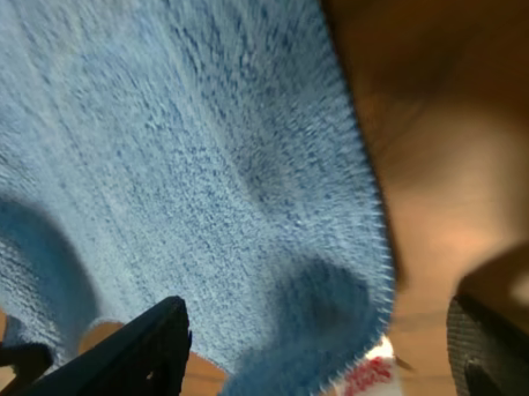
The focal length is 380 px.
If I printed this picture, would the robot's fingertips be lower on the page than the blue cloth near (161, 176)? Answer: Yes.
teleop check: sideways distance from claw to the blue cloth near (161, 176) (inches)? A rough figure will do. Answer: 2 in left.
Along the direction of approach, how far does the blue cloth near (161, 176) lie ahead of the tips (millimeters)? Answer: About 44 mm along the axis.
